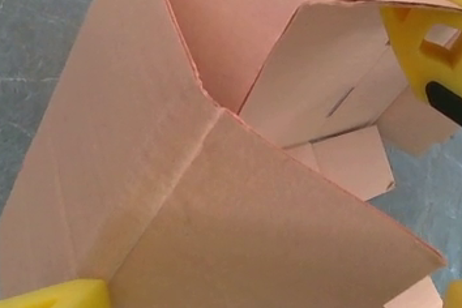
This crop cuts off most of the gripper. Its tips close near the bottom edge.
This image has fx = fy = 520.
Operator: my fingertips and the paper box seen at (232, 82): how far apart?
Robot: 0.04 metres
